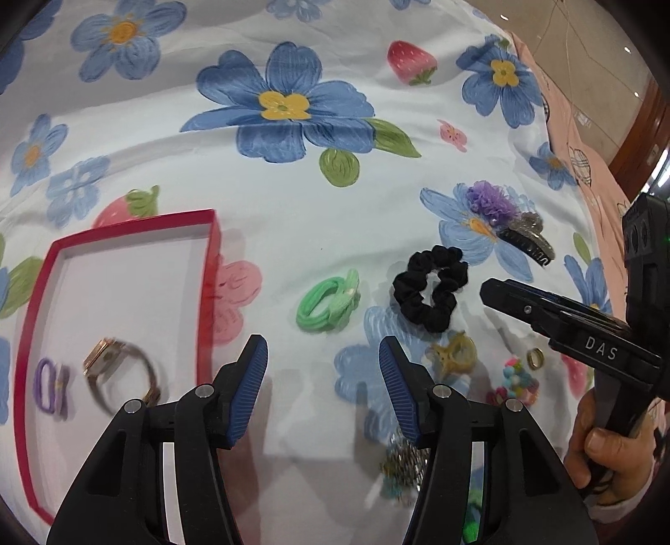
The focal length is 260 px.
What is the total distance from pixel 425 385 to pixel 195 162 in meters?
0.29

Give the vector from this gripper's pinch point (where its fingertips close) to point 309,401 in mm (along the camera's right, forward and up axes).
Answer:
(-8, 21, -46)

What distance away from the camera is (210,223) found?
0.20m

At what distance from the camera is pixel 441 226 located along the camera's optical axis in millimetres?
245

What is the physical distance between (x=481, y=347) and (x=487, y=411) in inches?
6.07

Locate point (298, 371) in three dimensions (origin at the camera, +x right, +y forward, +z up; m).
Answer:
(-0.016, 0.162, -0.063)

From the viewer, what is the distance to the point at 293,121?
11.50 inches

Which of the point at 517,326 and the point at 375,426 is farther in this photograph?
the point at 517,326

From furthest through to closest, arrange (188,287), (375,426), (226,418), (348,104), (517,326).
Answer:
(348,104), (517,326), (188,287), (375,426), (226,418)

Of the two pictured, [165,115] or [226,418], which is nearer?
[226,418]

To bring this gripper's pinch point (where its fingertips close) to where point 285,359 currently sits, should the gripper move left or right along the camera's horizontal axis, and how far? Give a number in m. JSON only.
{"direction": "left", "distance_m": 0.025}

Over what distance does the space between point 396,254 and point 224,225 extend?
15.3cm

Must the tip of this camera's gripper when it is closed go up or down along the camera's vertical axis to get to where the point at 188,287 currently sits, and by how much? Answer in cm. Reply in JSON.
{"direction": "up", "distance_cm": 2.6}

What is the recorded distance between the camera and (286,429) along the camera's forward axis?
140mm

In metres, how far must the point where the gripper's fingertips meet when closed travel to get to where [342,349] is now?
0.05

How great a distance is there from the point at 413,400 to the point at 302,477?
108mm

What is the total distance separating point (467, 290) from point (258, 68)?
416 millimetres

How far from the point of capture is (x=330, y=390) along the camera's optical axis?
158 millimetres

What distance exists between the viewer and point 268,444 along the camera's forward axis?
133 mm

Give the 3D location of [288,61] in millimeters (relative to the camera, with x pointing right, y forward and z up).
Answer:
(-55, 305, 342)

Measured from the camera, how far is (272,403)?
0.486 feet

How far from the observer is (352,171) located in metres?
0.27

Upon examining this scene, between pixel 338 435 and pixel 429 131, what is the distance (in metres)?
0.45

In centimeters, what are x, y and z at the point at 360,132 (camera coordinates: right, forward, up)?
(5.1, 31.3, 19.6)

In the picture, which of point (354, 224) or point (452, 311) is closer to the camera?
point (452, 311)

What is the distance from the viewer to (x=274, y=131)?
0.28 metres

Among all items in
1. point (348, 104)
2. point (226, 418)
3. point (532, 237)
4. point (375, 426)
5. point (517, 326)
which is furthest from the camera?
point (348, 104)
